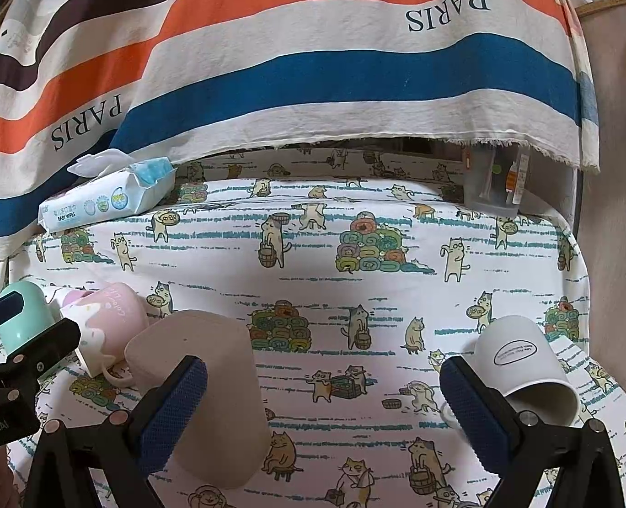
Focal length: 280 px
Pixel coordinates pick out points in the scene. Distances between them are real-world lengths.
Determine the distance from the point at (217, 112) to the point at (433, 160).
Around 32.9cm.
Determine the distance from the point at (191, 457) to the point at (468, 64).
Around 39.8cm.
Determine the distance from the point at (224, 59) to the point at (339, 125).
Around 17.2cm.
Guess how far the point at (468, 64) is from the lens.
Around 20.2cm.
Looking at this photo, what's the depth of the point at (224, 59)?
Around 27.5cm.
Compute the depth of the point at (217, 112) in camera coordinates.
Around 31.3cm.
